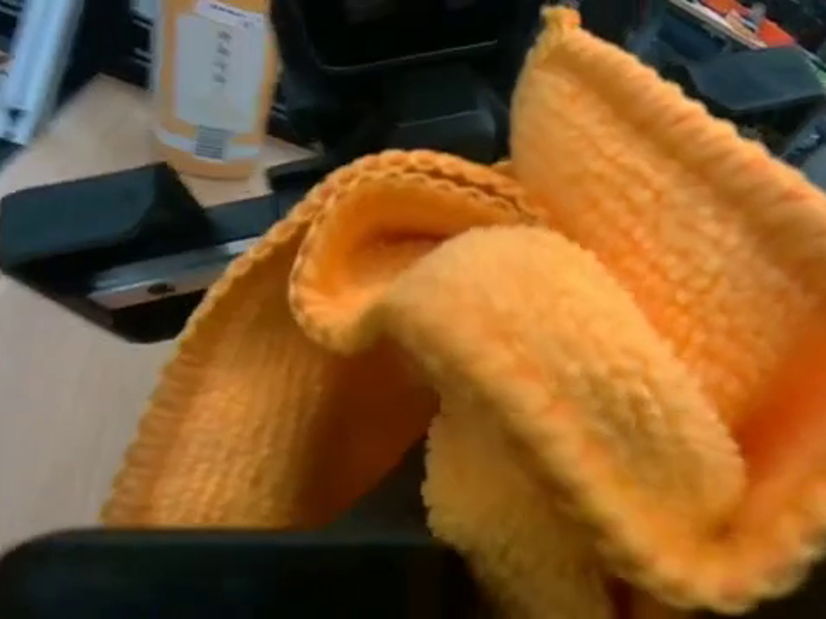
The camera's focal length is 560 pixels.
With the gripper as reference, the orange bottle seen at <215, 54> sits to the left.
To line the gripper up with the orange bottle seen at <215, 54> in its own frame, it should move 17.0 centimetres to the left and 8.4 centimetres up.
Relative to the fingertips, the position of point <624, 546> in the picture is lower.
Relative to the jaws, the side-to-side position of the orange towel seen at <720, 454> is 1.4 centimetres to the right.
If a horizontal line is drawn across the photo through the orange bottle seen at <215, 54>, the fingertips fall below it.
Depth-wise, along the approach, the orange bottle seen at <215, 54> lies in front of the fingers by 27.8 centimetres.
